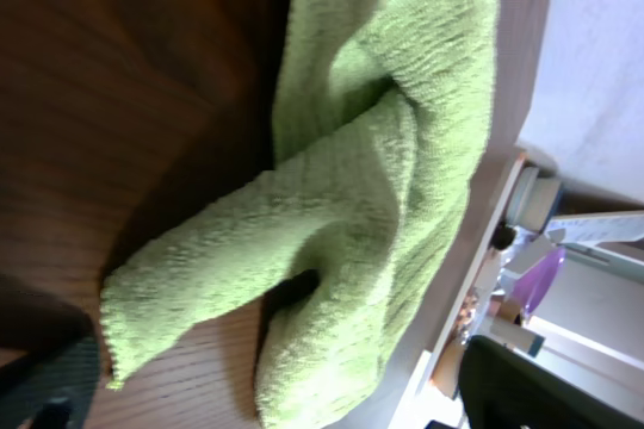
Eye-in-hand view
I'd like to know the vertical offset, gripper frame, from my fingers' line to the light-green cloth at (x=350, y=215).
up: 0.7 inches
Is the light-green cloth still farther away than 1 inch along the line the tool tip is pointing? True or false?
true
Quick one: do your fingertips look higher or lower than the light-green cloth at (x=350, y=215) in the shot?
lower
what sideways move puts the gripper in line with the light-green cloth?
right: 1.0 inches
